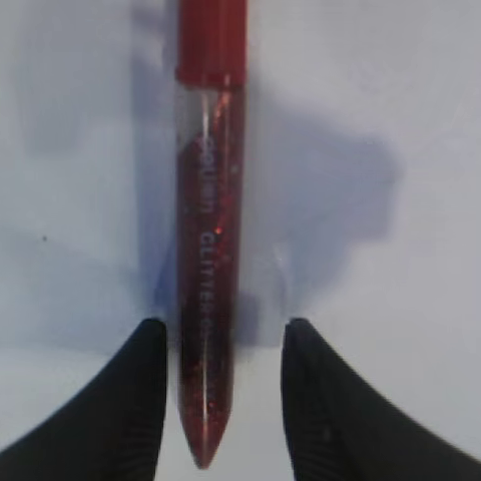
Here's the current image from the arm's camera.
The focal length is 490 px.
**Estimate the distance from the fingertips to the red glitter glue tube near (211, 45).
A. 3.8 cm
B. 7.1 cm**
B

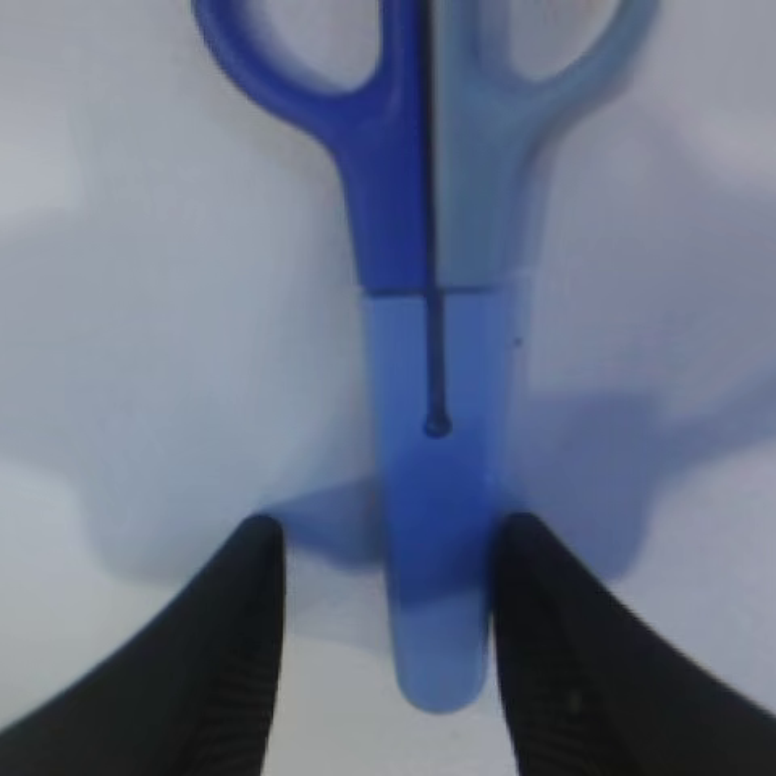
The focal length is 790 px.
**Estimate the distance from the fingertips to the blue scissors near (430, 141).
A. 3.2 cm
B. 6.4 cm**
B

